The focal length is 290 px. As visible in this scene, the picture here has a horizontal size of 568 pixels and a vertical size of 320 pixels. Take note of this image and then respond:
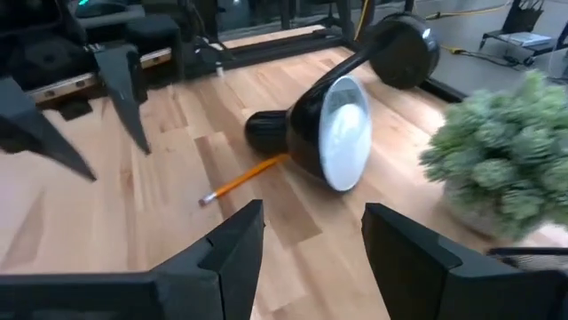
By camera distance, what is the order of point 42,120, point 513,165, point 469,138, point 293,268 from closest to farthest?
point 42,120, point 513,165, point 469,138, point 293,268

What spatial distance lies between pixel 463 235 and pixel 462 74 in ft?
9.093

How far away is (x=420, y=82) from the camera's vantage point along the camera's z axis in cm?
49.4

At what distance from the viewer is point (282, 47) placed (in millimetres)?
674

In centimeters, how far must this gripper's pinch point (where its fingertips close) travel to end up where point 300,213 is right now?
21.3

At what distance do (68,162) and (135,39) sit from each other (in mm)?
102

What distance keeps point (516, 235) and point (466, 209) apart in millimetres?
38

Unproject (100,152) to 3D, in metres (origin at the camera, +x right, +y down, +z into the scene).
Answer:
(-0.275, -0.012, 0.415)

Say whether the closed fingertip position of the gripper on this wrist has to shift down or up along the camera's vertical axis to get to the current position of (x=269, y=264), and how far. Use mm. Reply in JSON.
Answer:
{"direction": "down", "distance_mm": 80}

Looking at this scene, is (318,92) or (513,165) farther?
(318,92)

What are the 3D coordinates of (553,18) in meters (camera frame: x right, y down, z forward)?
(2.521, -1.359, 2.740)

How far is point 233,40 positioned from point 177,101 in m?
0.276

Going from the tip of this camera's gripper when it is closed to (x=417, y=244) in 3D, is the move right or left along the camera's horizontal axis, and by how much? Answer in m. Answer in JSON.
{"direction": "right", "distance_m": 0.020}

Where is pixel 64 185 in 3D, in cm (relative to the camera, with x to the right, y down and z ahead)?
(-28.9, 3.2, 36.5)

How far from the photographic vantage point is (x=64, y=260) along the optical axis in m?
0.282

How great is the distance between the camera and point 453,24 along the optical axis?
3.392 metres

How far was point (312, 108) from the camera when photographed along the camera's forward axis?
11.53 inches

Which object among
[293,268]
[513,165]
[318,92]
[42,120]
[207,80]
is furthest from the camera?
[207,80]

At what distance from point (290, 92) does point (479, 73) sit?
106.88 inches

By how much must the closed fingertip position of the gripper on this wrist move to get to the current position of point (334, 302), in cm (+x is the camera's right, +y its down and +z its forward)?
(2.7, 10.2, 13.4)

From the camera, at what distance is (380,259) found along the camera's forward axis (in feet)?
0.289

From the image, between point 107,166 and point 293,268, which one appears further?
point 107,166

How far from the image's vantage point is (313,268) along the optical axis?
26.9 cm

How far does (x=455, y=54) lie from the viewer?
2.873 meters

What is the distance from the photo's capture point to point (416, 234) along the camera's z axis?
75mm

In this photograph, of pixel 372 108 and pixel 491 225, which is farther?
pixel 372 108

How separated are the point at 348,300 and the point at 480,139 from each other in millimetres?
169
